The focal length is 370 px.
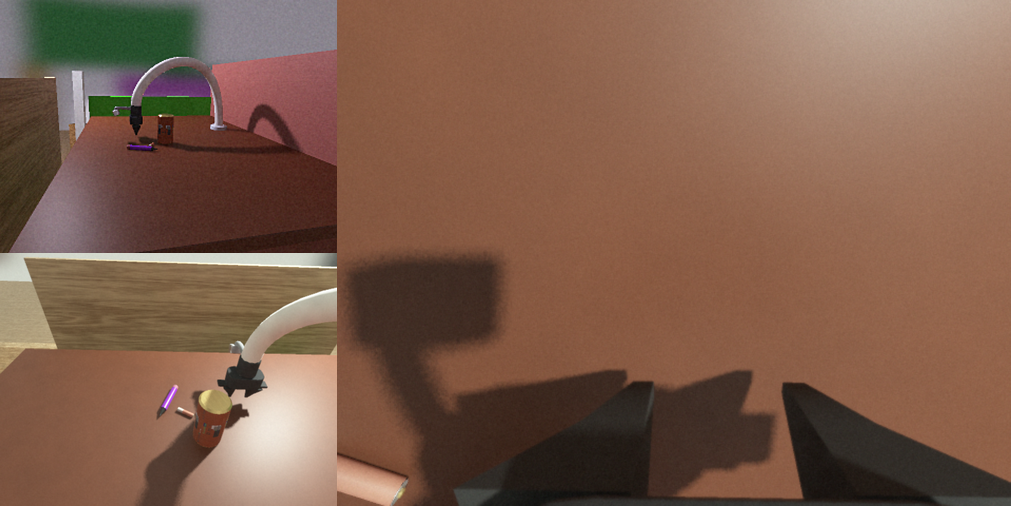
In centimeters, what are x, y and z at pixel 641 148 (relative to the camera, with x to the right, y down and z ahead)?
(-0.9, -2.9, 10.1)

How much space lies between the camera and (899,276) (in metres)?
0.115

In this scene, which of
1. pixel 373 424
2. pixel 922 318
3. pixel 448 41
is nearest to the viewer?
pixel 448 41

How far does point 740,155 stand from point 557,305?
0.242ft

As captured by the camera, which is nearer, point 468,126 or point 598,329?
point 468,126

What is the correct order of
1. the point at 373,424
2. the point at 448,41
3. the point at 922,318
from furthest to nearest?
the point at 373,424 → the point at 922,318 → the point at 448,41

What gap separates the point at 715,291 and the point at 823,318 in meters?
0.037

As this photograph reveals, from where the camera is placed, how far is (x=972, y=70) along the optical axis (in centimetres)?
9.3

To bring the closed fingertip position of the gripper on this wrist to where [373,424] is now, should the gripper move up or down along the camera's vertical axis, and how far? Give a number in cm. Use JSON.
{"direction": "down", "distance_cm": 2.6}

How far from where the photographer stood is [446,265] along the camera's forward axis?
0.116 meters

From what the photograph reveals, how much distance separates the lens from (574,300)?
120 millimetres

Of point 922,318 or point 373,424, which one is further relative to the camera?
point 373,424

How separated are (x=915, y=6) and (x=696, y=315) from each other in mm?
100

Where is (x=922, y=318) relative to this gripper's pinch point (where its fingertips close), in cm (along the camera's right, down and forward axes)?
(6.8, -1.9, 1.0)

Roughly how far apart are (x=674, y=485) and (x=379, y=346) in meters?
0.123

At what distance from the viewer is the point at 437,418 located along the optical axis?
140 millimetres

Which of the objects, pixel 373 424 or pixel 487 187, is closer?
pixel 487 187

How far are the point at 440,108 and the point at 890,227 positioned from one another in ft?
0.427

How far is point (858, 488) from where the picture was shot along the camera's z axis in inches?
2.50

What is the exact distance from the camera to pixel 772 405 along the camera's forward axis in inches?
5.33

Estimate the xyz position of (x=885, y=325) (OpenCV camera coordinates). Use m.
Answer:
(0.070, 0.024, 0.122)

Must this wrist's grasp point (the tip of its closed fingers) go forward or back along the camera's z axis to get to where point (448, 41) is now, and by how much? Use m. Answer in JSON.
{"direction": "back", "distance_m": 0.019}

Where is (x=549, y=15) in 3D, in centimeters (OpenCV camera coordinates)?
(-3.0, -5.8, 9.0)

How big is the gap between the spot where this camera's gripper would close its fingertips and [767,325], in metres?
0.027

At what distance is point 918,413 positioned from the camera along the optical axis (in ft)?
0.446

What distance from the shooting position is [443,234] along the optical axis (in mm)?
112

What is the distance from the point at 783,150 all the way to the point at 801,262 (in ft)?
0.114
